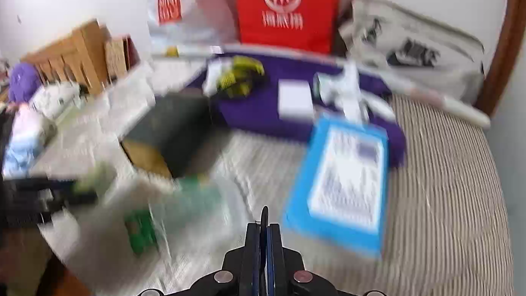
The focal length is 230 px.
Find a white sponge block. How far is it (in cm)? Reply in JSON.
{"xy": [295, 102], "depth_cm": 33.2}
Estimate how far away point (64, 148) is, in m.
0.35
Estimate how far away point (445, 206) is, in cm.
25.1
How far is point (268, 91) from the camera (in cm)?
40.4
